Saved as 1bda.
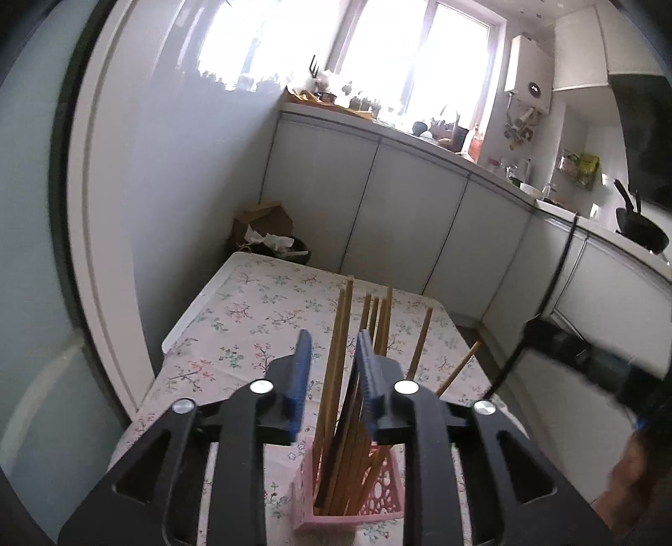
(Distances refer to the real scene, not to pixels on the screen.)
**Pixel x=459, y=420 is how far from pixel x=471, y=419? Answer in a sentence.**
A string stretched from pixel x=471, y=419 to pixel x=459, y=420 would measure 0.4 centimetres.

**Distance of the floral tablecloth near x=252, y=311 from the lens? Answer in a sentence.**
The camera is separated from the floral tablecloth near x=252, y=311 by 44.7 centimetres.

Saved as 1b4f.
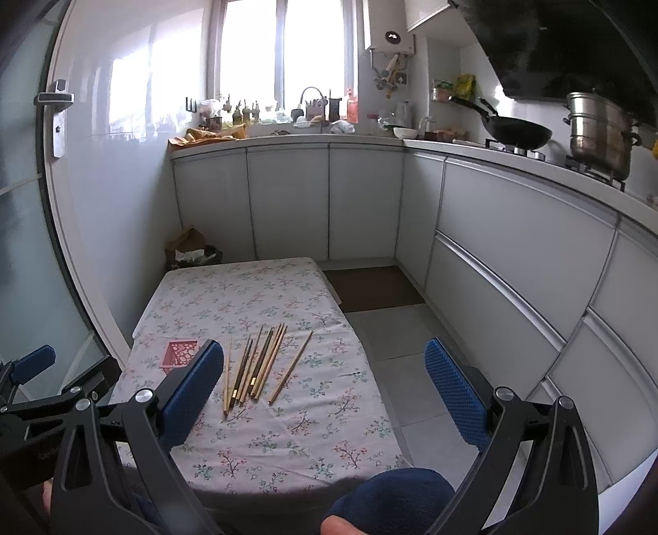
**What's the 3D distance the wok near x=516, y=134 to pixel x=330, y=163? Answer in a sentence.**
The segment joining the wok near x=516, y=134 and pixel x=330, y=163 has a length of 86.8 centimetres.

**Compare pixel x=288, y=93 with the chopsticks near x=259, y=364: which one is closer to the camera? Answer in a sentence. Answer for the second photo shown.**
Depth-wise, of pixel x=288, y=93 and the chopsticks near x=259, y=364, the nearer is the chopsticks near x=259, y=364.

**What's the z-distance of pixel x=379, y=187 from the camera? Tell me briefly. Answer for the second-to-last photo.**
The depth of pixel x=379, y=187 is 96.1 centimetres.

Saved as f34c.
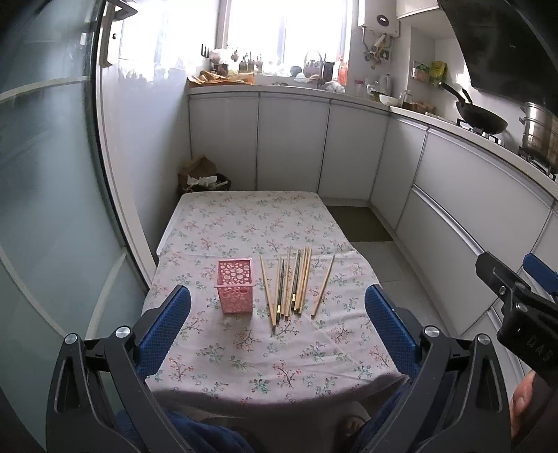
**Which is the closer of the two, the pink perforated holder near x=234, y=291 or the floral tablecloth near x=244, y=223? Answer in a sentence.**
From the camera's viewpoint, the closer of the pink perforated holder near x=234, y=291 and the floral tablecloth near x=244, y=223 is the pink perforated holder.

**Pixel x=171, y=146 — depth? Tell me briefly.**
Pixel x=171, y=146 sits 86.0 centimetres from the camera.

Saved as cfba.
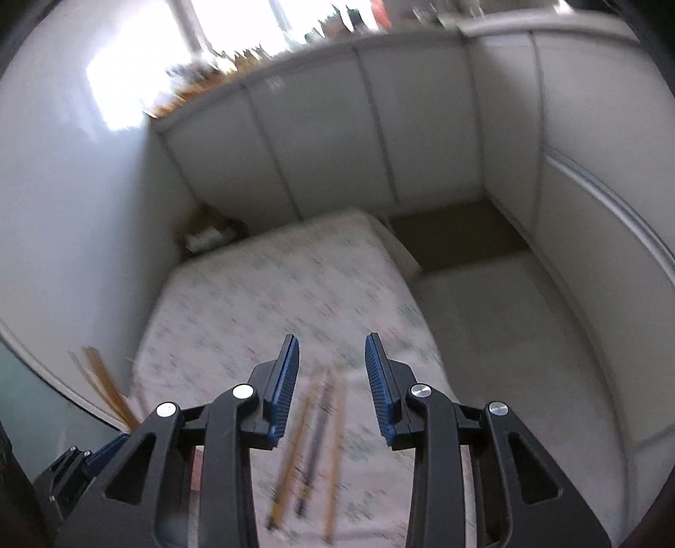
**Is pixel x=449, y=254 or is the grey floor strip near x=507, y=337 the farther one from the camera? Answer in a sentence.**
Of pixel x=449, y=254 and the grey floor strip near x=507, y=337, the one farther from the camera is pixel x=449, y=254.

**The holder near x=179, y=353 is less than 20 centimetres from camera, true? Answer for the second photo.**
No.

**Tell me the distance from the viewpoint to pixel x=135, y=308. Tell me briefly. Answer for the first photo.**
Pixel x=135, y=308 lies at roughly 21.3 centimetres from the camera.

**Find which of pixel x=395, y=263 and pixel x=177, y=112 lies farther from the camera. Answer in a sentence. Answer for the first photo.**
Given pixel x=395, y=263 and pixel x=177, y=112, the farther one from the lens is pixel x=395, y=263.

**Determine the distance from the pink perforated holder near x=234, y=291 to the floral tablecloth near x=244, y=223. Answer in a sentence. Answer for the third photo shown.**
Measured point to point, the pink perforated holder near x=234, y=291 and the floral tablecloth near x=244, y=223 are 35.5 centimetres apart.

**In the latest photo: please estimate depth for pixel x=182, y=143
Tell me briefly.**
The distance from the camera to pixel x=182, y=143 is 80.1 centimetres.

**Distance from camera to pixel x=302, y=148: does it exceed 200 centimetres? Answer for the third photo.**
No.

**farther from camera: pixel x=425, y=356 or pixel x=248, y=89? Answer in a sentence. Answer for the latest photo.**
When pixel x=425, y=356 and pixel x=248, y=89 are compared by camera distance, the farther is pixel x=248, y=89.

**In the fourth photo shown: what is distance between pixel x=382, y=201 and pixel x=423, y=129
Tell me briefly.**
Between pixel x=382, y=201 and pixel x=423, y=129, the distance is 34.4 centimetres.

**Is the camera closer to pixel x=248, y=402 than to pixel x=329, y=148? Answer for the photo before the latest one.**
Yes.

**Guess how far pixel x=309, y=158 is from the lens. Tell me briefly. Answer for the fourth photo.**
Pixel x=309, y=158 appears at a camera distance of 88.3 centimetres.

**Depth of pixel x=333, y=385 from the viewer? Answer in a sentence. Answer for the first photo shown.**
The distance between the camera and pixel x=333, y=385 comes out to 16.7 centimetres.

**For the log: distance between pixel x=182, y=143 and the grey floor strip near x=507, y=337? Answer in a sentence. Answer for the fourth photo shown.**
The estimated distance from the grey floor strip near x=507, y=337 to pixel x=182, y=143 is 128.9 centimetres.

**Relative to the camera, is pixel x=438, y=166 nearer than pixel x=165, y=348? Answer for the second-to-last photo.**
No.

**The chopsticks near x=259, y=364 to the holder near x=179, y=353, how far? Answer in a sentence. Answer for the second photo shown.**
Measured in 3D, the distance from the chopsticks near x=259, y=364 to the holder near x=179, y=353 is 17.9 centimetres.

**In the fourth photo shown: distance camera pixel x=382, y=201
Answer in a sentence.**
The distance between the camera and pixel x=382, y=201 comes out to 101.1 centimetres.

